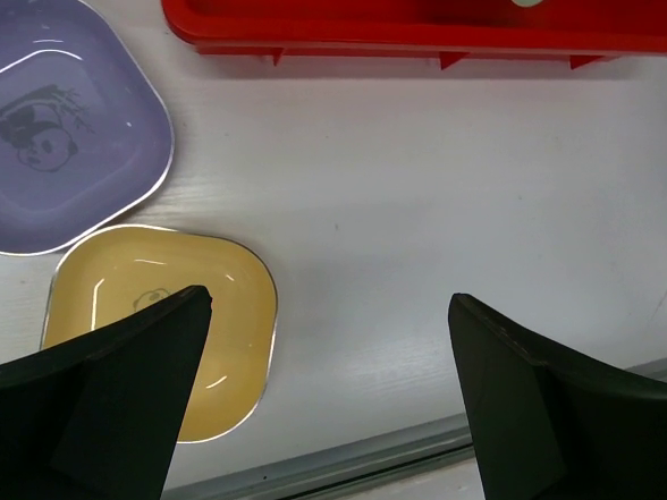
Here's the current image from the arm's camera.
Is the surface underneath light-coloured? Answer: Yes, the surface is a pale whitish grey.
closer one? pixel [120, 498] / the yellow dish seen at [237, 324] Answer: Pixel [120, 498]
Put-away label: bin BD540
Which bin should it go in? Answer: Bin BD540
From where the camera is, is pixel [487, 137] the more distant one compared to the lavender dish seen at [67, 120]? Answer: Yes
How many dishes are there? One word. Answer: Two
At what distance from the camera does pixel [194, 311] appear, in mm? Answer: 138 millimetres
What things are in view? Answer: A purple dish, a yellow dish, part of a red plastic tray and two dark gripper fingers are in view on a pale surface.
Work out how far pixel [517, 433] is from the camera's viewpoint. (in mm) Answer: 88 millimetres
